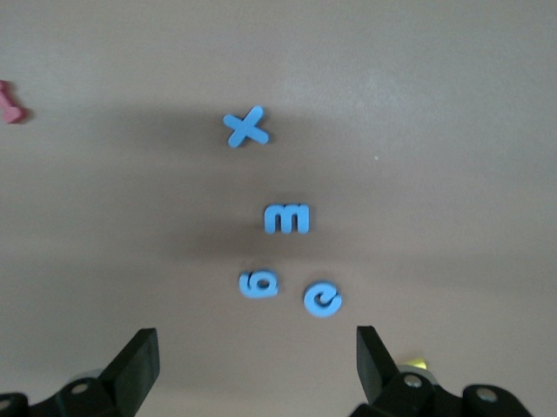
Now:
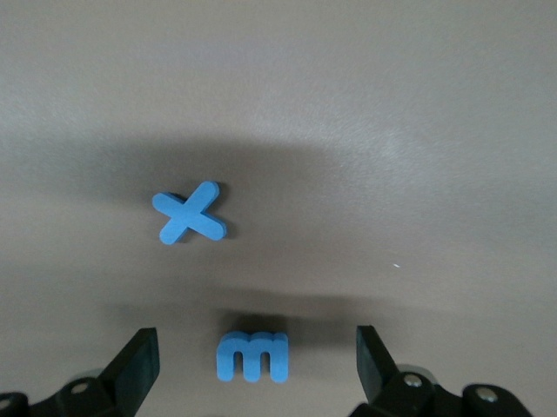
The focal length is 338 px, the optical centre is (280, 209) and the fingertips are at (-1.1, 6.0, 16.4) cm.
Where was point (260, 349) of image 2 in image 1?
[291, 211]
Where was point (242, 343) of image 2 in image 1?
[280, 208]
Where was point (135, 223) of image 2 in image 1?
[212, 134]
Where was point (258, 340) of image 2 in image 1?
[290, 206]
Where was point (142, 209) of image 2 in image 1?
[216, 125]
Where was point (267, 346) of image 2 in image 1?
[295, 209]
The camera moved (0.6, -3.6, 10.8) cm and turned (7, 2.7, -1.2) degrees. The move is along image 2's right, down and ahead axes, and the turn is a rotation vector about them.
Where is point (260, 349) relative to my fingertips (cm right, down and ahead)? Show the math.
Match in image 1: (291, 211)
Lens distortion: small
With the camera's turn undone = (291, 211) rotated by (-7, -2.7, 1.2) degrees = (275, 253)
Disparity in y = 253 - 349 = -96 px
Pixels from centre = 253 - 209 = 44 px
Depth = (focal length × move down - pixels from centre × move ahead) / disparity = (338 × (-3.6) - 44 × 10.8) / (-96) = (-1216.8 - 475.2) / (-96) = -1692 / (-96) = 17.6 cm
Right of the camera = (x - centre x) × depth / focal length = (260 - 280) × 17.6 / 338 = -1.0 cm
Down from the camera = (y - centre y) × depth / focal length = (349 - 209) × 17.6 / 338 = 7.3 cm
From the fingertips = (right, down, depth) - fingertips = (-1.0, 7.3, 17.6) - (-1.1, 6.0, 16.4) = (0.1, 1.3, 1.2) cm
Between the fingers? maybe
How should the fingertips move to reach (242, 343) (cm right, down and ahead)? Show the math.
Match in image 1: (280, 208)
Lens distortion: small
With the camera's turn undone = (280, 208) rotated by (-7, -2.7, 1.2) degrees = (264, 249)
Disparity in y = 249 - 343 = -94 px
Pixels from centre = 249 - 209 = 40 px
Depth = (focal length × move down - pixels from centre × move ahead) / disparity = (338 × (-3.6) - 40 × 10.8) / (-94) = (-1216.8 - 432) / (-94) = -1648.8 / (-94) = 17.5 cm
Right of the camera = (x - centre x) × depth / focal length = (242 - 280) × 17.5 / 338 = -2.0 cm
Down from the camera = (y - centre y) × depth / focal length = (343 - 209) × 17.5 / 338 = 6.9 cm
From the fingertips = (right, down, depth) - fingertips = (-2.0, 6.9, 17.5) - (-1.1, 6.0, 16.4) = (-0.9, 0.9, 1.1) cm
Between the fingers? maybe
